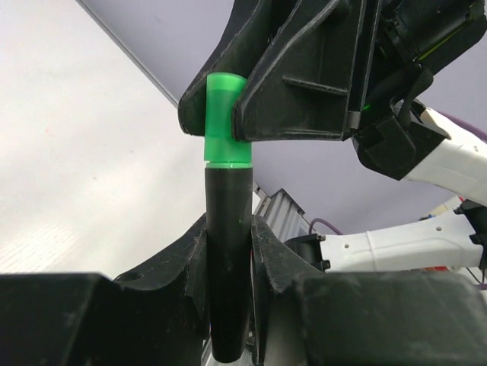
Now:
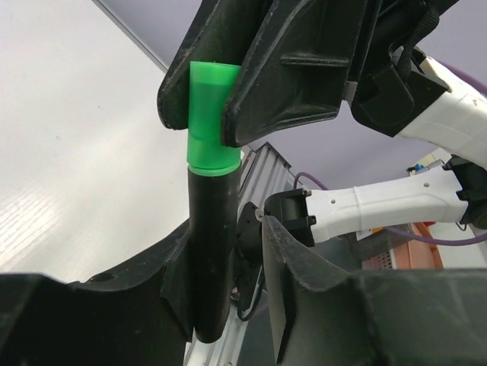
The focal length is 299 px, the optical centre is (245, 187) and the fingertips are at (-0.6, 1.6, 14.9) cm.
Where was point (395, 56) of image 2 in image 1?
[396, 108]
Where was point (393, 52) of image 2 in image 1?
[394, 105]
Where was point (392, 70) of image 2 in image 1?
[393, 120]
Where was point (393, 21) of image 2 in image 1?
[393, 79]
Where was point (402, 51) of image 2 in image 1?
[402, 104]
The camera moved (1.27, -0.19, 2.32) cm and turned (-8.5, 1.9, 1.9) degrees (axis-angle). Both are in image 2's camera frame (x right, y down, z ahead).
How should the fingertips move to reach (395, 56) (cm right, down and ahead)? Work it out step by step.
Same point in image 1: (396, 108)
Lens distortion: too large to triangulate
Estimated depth: about 22.0 cm
Right of the camera: about 11.2 cm
Down from the camera: about -9.7 cm
From the fingertips = (right, down, depth) - fingertips = (11.2, -9.7, 22.0) - (-0.6, 1.6, 14.9) = (11.8, -11.3, 7.1) cm
Between the fingers? no
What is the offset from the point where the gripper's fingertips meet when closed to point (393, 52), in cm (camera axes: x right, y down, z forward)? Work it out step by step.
Same point in image 1: (394, 105)
Lens distortion: small
Without the rotation = (394, 105) rotated by (8.5, -1.9, -1.9) degrees = (386, 52)
Shift in x = 386 - 393 = -7 px, too small to triangulate
Estimated depth: about 21.8 cm
Right of the camera: about 11.0 cm
Down from the camera: about -9.9 cm
From the fingertips = (right, down, depth) - fingertips = (11.0, -9.9, 21.8) - (-0.6, 1.6, 14.9) = (11.6, -11.5, 6.9) cm
Between the fingers? no
